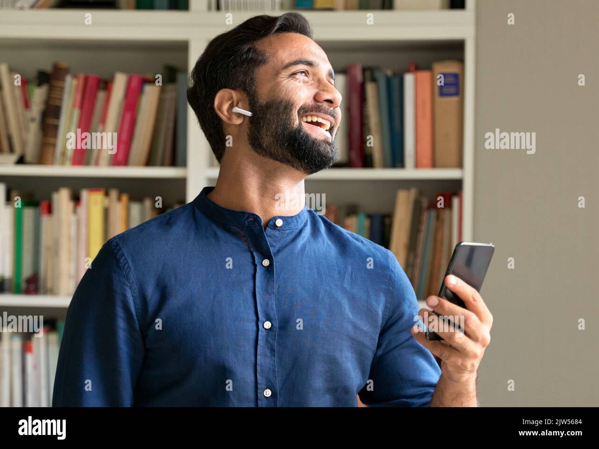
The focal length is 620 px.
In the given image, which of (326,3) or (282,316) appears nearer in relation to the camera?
(282,316)

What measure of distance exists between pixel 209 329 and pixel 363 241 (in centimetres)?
37

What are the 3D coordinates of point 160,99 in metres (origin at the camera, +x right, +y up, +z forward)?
(-0.46, 0.41, 2.05)

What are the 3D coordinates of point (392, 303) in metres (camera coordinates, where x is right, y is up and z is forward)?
(0.18, -0.15, 1.16)

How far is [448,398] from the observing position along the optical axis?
42.4 inches

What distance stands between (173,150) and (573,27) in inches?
52.1

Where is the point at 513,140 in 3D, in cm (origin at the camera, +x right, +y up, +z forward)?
(67, 26, 193)

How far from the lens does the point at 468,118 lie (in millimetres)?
1938

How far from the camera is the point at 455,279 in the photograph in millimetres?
976

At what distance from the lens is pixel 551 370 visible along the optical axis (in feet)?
6.20

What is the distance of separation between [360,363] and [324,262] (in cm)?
19

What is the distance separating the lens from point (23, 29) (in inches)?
78.9

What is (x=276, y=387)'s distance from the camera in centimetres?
104

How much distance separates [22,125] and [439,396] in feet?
5.40

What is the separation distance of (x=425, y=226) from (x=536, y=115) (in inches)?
19.0

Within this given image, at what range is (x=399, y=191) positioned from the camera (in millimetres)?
2050

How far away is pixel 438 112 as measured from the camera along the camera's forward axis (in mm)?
1979

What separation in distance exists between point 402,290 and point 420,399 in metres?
0.20

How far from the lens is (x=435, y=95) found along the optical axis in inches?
78.0
